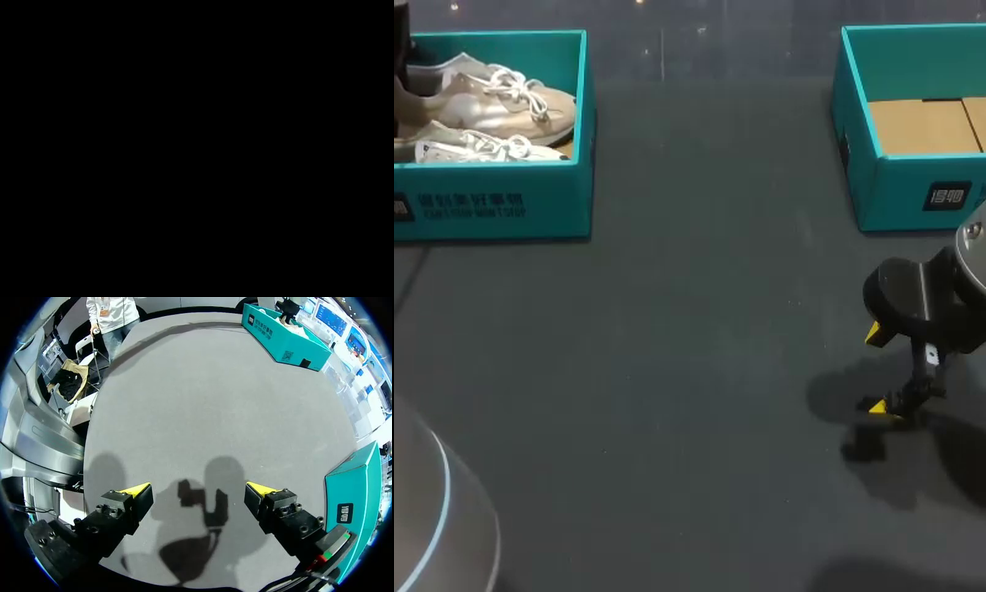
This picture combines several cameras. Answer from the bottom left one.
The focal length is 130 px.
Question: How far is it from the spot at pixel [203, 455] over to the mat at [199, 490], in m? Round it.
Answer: ~0.07 metres

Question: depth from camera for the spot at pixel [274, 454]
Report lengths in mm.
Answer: ~236 millimetres

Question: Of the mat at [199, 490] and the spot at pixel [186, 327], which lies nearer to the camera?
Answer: the mat at [199, 490]

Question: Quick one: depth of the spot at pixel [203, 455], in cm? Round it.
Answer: ~24 centimetres

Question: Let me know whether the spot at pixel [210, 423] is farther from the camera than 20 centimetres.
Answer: yes

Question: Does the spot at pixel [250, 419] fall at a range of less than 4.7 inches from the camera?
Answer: no

